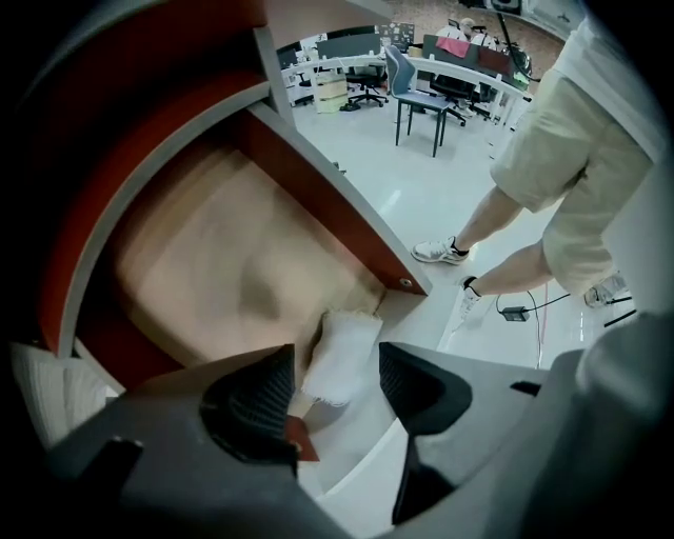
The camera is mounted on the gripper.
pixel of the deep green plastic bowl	no deep green plastic bowl in view
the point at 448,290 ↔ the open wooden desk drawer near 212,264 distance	19.2 centimeters
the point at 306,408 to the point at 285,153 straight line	23.0 centimeters
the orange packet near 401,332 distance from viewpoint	not visible
